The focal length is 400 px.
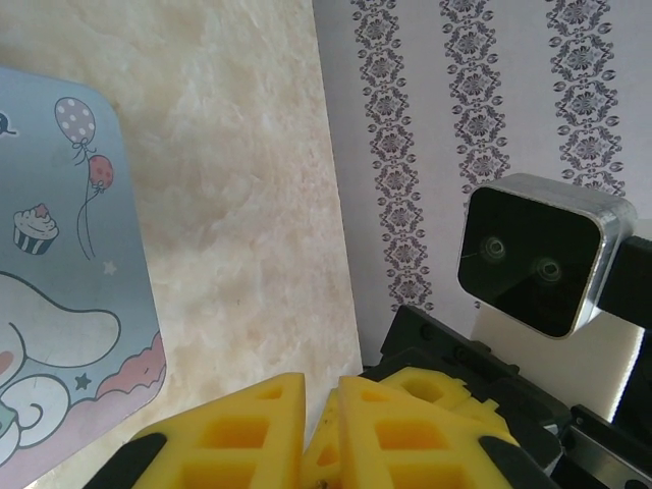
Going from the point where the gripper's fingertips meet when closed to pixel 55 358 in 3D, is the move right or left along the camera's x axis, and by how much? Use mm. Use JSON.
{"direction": "left", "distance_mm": 88}

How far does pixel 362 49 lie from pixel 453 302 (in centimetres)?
42.8

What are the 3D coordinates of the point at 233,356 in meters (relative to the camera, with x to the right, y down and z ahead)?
(-0.072, 0.091, 0.336)

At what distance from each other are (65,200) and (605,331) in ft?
0.60

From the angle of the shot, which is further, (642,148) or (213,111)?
(642,148)

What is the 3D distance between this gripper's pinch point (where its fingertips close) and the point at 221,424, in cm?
2.9

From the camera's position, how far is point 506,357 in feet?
0.50

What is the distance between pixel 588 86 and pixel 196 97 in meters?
0.51

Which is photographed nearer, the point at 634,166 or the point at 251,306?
the point at 251,306

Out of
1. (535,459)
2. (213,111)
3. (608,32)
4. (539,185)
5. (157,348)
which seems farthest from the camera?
(608,32)

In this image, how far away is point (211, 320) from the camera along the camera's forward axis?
12.43 inches

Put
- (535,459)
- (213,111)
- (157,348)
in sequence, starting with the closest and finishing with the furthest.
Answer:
(535,459) → (157,348) → (213,111)

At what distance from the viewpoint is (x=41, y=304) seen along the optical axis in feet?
0.42

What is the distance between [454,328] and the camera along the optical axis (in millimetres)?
636

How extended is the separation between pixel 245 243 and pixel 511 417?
0.29 meters

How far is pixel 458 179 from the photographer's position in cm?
60.7

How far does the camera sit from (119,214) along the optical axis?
15.9 centimetres

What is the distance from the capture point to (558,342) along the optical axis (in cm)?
13.6

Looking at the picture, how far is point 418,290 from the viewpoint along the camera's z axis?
2.138ft

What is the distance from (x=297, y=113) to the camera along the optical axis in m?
0.50

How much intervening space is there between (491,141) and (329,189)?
24.8 cm

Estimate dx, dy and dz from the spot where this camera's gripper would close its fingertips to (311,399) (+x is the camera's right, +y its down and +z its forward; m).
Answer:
(-0.010, 0.139, 0.362)

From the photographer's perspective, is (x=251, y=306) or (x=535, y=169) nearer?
(x=251, y=306)

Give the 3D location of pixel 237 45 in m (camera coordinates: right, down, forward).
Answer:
(-0.079, -0.197, 0.388)

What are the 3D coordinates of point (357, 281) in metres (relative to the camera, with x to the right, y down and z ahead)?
(0.065, 0.058, 0.689)

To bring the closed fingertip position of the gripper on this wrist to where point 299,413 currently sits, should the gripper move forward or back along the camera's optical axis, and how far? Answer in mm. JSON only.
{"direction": "back", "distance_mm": 18}

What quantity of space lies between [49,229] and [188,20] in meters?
0.26
